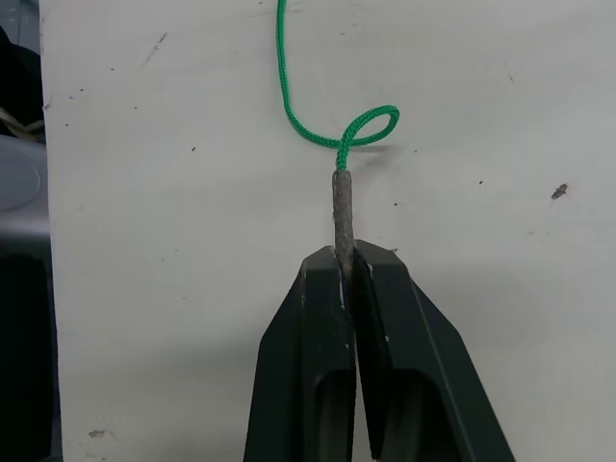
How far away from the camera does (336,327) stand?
0.064 m

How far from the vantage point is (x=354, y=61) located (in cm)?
14.1

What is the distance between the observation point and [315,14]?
0.492ft

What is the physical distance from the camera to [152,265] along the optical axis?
129mm

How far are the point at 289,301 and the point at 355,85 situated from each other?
0.093 m

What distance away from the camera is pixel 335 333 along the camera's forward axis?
0.208ft

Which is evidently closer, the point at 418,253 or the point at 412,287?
the point at 412,287

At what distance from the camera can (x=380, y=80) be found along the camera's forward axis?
136mm

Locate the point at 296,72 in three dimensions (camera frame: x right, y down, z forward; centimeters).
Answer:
(-0.4, -6.0, 14.5)

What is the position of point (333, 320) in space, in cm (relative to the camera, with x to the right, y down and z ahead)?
(0.4, 1.6, 6.5)

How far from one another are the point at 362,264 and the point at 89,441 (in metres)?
0.101

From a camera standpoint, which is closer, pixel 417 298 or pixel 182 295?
pixel 417 298

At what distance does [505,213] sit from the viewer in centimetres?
11.8

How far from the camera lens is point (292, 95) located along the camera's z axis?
142 mm

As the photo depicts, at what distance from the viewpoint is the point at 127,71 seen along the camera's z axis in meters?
0.157

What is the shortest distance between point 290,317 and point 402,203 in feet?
0.212

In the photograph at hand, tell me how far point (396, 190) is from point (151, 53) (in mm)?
118

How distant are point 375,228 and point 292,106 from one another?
57 mm

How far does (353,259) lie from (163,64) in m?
0.122

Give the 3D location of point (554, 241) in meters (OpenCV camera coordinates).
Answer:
(0.075, 0.004, 0.114)

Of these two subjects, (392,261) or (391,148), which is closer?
(392,261)
